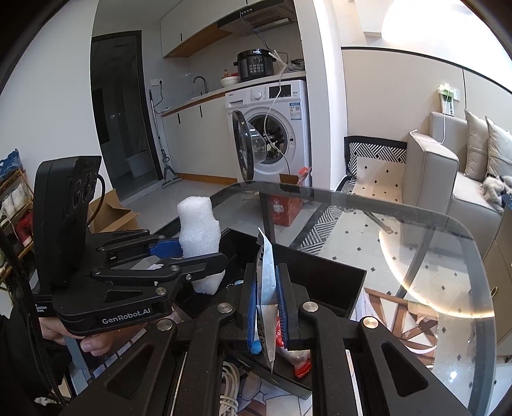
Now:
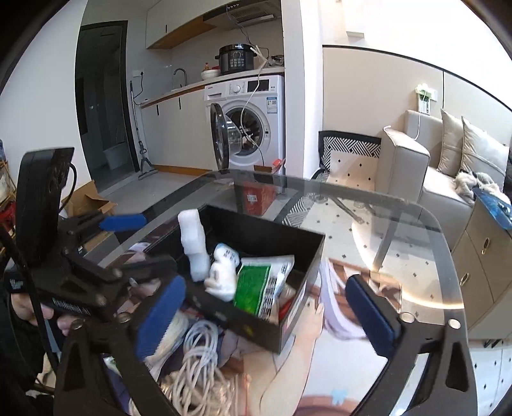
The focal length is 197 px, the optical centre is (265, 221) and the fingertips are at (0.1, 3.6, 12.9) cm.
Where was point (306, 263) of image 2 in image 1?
[345, 301]
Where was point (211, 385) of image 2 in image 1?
out of view
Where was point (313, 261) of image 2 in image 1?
[355, 302]
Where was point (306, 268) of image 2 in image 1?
[345, 307]
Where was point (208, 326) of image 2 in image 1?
[228, 368]
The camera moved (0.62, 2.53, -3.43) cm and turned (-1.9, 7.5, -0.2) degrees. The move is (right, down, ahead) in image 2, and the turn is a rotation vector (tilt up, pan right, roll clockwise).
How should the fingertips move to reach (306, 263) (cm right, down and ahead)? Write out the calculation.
Same point in image 1: (345, 301)
Lens distortion: too large to triangulate
Depth by eye ≈ 24.1 cm
Right of the camera = (x - centre x) * depth / focal length = (306 - 265) * 24.1 / 197 = 5.0 cm
Down from the camera = (y - centre y) * depth / focal length = (263 - 221) * 24.1 / 197 = 5.1 cm
From the fingertips = (right, down, depth) - fingertips = (5.0, 5.1, 24.1) - (0.1, 3.6, 12.9) = (4.9, 1.5, 11.2) cm
Would closing now pinch that exact spot? no
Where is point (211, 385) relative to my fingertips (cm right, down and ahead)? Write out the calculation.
Same point in image 1: out of view, so can't triangulate
Depth by eye ≈ 12.2 cm
Right of the camera ≈ -4.8 cm
Down from the camera ≈ 14.3 cm
From the fingertips = (right, down, depth) - fingertips = (-4.8, 14.3, 12.2) - (0.1, 3.6, 12.9) = (-4.9, 10.7, -0.7) cm
Would closing now pinch that exact spot? no
